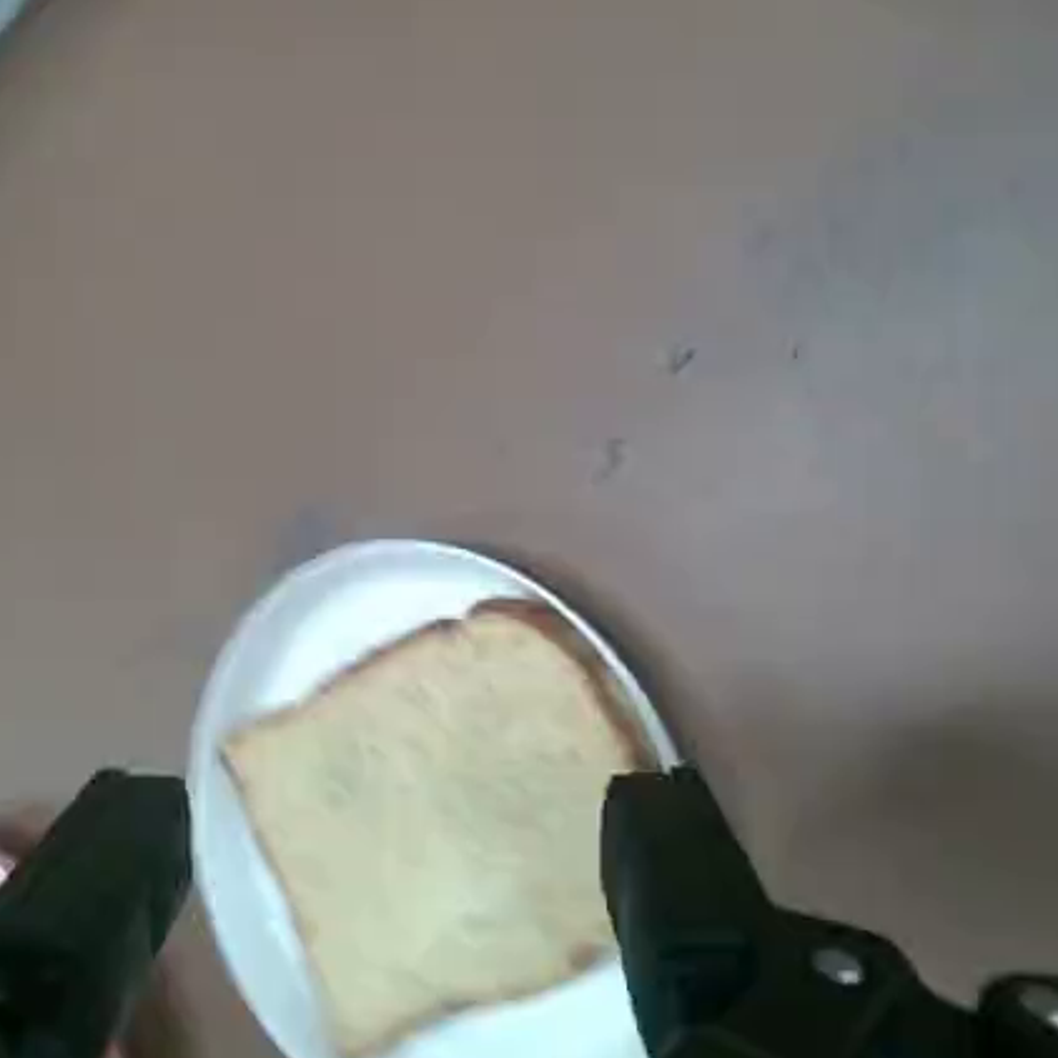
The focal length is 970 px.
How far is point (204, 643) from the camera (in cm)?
37.4
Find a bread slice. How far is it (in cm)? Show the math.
Pixel: (424, 793)
Edges: (393, 646), (528, 994)
Apparent size = √((528 - 393)² + (994 - 646)²) = 373 px
True size ≈ 10.6 cm
Depth = focal length × true size / apparent size = 970 × 10.6 / 373 = 27.6 cm
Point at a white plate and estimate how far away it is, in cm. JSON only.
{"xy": [369, 592], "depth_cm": 32.1}
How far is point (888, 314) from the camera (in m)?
0.246
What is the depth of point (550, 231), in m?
0.299
